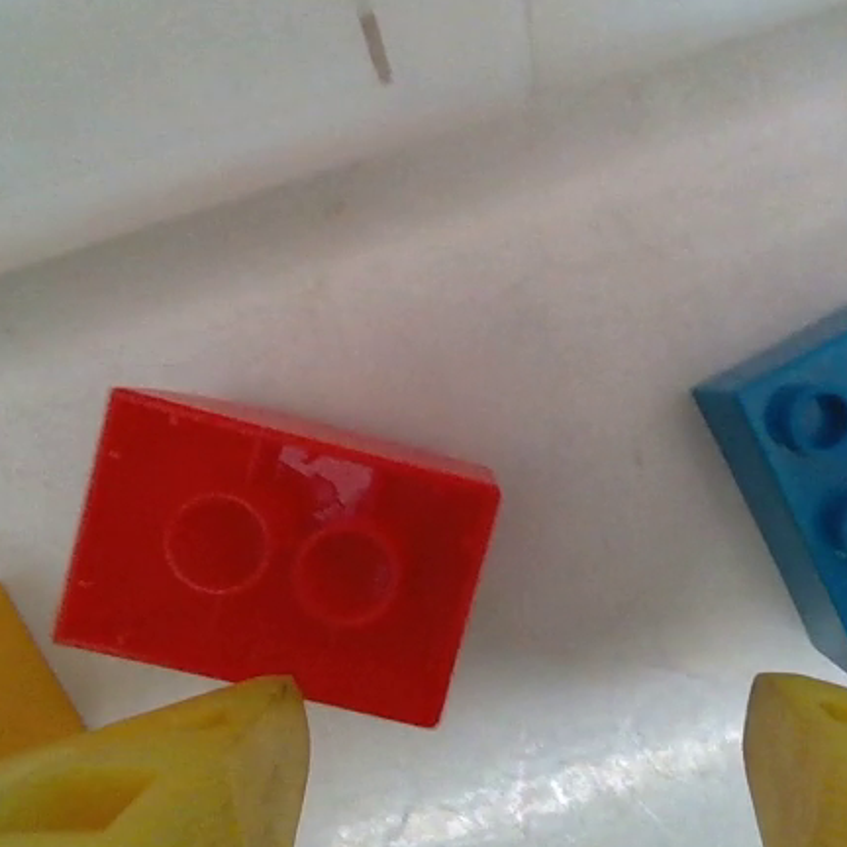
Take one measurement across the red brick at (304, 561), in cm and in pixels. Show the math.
Real size ≈ 4.7 cm
Edge pixels: (83, 510), (473, 600)
Apparent size = sqrt((473 - 83)^2 + (600 - 510)^2) = 400 px
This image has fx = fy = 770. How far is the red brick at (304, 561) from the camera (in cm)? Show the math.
Distance from the camera = focal length * real size / apparent size = 770 * 4.7 / 400 = 9.0 cm
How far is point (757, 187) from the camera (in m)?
0.116
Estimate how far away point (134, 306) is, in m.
0.110
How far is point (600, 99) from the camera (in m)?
0.113
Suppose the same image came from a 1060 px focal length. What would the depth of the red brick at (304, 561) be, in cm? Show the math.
Distance from the camera = focal length * real size / apparent size = 1060 * 4.7 / 400 = 12.5 cm
